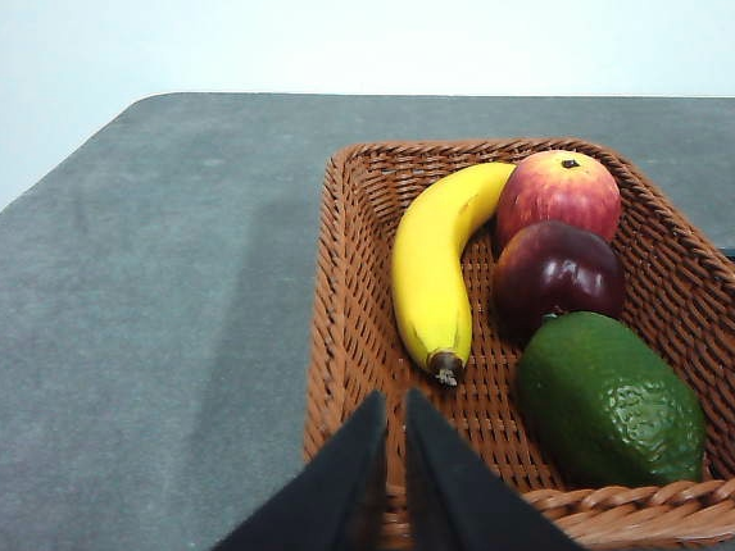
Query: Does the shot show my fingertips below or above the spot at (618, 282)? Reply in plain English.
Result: In the shot, the fingertips are below the spot at (618, 282).
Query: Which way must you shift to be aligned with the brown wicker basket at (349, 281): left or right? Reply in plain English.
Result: To grasp the brown wicker basket at (349, 281), the jaws have to slide left.
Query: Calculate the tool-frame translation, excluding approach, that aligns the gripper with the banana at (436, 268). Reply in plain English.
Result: To line the gripper up with the banana at (436, 268) in its own frame, it should move 0.8 inches to the right and 1.4 inches down.
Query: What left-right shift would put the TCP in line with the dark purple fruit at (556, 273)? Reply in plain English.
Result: Lining my fingers up with the dark purple fruit at (556, 273) takes a sideways move of 3.0 inches to the right.
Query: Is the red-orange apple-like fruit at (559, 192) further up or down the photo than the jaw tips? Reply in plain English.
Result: In the photo, the red-orange apple-like fruit at (559, 192) appears further up.
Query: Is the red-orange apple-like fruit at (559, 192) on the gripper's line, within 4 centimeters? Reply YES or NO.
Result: NO
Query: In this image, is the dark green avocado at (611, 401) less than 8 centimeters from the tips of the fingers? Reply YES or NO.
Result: NO
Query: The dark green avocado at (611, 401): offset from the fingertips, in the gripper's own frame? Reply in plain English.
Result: In the gripper's frame, the offset from the fingertips to the dark green avocado at (611, 401) is 3.0 inches to the right, 1.9 inches down and 3.0 inches forward.
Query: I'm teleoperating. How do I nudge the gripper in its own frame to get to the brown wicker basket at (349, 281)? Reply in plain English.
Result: In the end effector's own frame, reaching the brown wicker basket at (349, 281) takes a move of 0.9 inches to the left, 1.2 inches down and 5.7 inches forward.
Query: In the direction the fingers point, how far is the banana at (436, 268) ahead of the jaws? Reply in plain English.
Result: Along the tool axis, the banana at (436, 268) sits beyond the tool tip by 6.9 inches.
